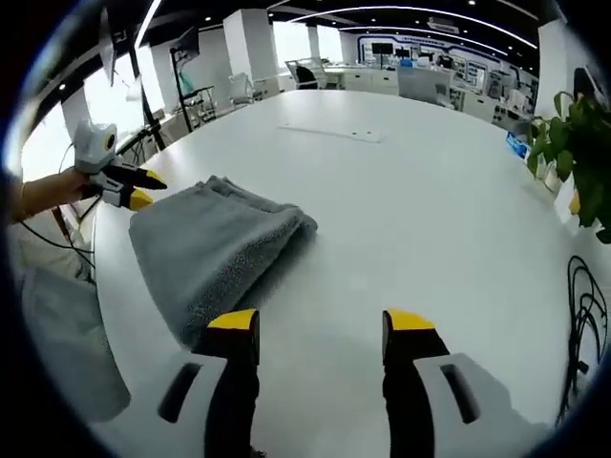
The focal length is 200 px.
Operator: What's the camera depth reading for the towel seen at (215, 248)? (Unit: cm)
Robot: 16.6
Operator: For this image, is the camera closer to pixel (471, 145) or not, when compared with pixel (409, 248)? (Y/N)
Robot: N.
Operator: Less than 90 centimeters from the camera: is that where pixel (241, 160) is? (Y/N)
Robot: Y.
